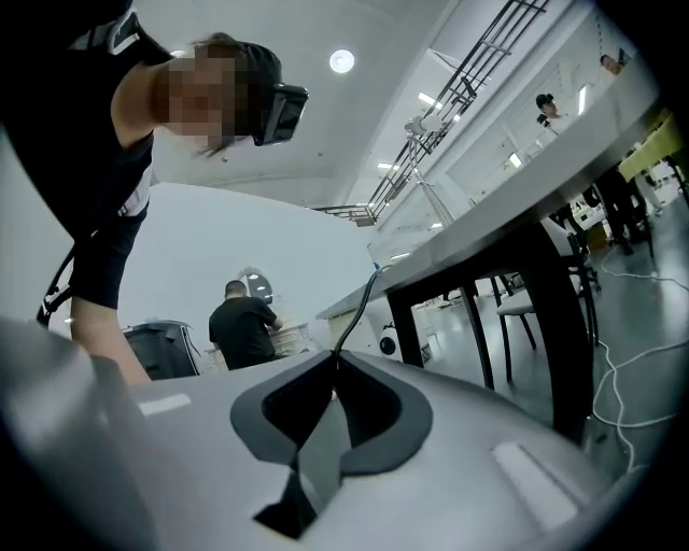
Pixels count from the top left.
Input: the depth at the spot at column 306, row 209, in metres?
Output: 2.391
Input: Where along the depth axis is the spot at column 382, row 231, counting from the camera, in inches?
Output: 175.4
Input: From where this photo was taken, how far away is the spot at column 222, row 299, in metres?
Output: 1.555
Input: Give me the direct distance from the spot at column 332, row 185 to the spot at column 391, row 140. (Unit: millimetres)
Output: 2836
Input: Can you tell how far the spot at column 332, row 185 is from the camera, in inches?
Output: 245.3
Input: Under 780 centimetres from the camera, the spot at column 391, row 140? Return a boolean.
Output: True
